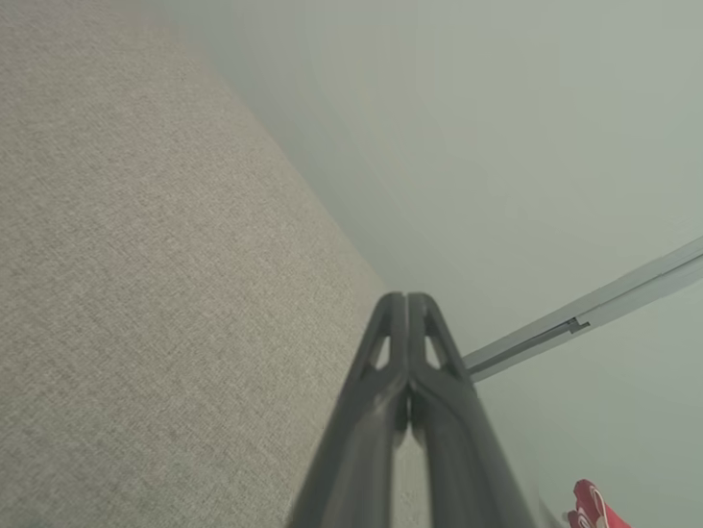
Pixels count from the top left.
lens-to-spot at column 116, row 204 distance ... 24.7 cm
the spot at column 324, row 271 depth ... 37.6 cm
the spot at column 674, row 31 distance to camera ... 55.6 cm
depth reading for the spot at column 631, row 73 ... 58.8 cm
